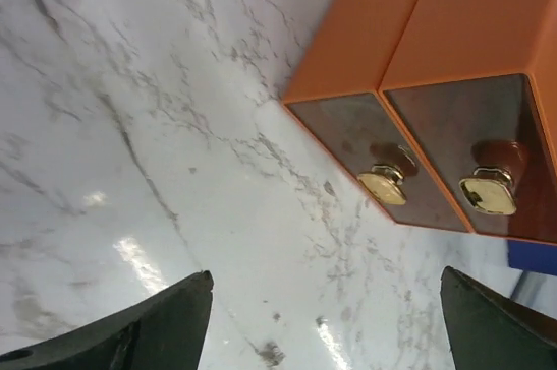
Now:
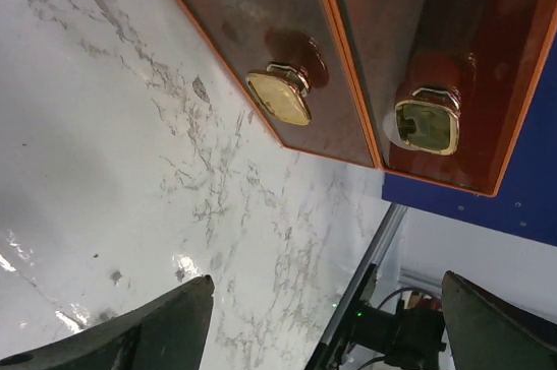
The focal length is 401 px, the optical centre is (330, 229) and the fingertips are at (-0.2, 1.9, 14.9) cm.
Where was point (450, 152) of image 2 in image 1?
[512, 213]
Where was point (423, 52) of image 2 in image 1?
[476, 144]
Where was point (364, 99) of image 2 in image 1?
[443, 181]
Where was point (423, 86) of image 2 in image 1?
[479, 167]
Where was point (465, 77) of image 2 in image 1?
[511, 157]
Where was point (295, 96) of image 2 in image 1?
[391, 185]
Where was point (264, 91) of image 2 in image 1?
[370, 184]
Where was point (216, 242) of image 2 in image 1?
[345, 298]
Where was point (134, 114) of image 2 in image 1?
[287, 209]
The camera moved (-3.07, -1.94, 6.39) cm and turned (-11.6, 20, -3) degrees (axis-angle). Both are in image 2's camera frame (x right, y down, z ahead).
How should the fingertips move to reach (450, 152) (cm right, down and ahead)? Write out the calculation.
Match in image 1: (512, 213)
Lens distortion: small
Without the rotation = (512, 213) rotated by (11.6, -20, 3) degrees = (366, 140)
Parallax in x = 366 - 450 = -84 px
Pixels from centre = 366 - 330 = 36 px
Depth = (focal length × move right - pixels from centre × move ahead) / parallax = (401 × (-3.07) - 36 × 6.39) / (-84) = (-1231.07 - 230.04) / (-84) = -1461.11 / (-84) = 17.4 cm
Right of the camera = (x - centre x) × depth / focal length = (450 - 330) × 17.4 / 401 = 5.2 cm
Down from the camera = (y - centre y) × depth / focal length = (152 - 229) × 17.4 / 401 = -3.3 cm
Offset = (right, down, depth) - fingertips = (5.2, -3.3, 17.4) - (-0.2, 1.9, 14.9) = (5.4, -5.2, 2.5) cm
Between the fingers? no
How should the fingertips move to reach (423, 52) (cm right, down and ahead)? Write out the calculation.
Match in image 1: (476, 144)
Lens distortion: small
Without the rotation = (476, 144) rotated by (11.6, -20, 3) degrees = (340, 66)
Parallax in x = 340 - 423 = -83 px
Pixels from centre = 340 - 330 = 10 px
Depth = (focal length × move right - pixels from centre × move ahead) / parallax = (401 × (-3.07) - 10 × 6.39) / (-83) = (-1231.07 - 63.9) / (-83) = -1294.97 / (-83) = 15.6 cm
Right of the camera = (x - centre x) × depth / focal length = (423 - 330) × 15.6 / 401 = 3.6 cm
Down from the camera = (y - centre y) × depth / focal length = (52 - 229) × 15.6 / 401 = -6.9 cm
Offset = (right, down, depth) - fingertips = (3.6, -6.9, 15.6) - (-0.2, 1.9, 14.9) = (3.8, -8.8, 0.7) cm
Between the fingers? no
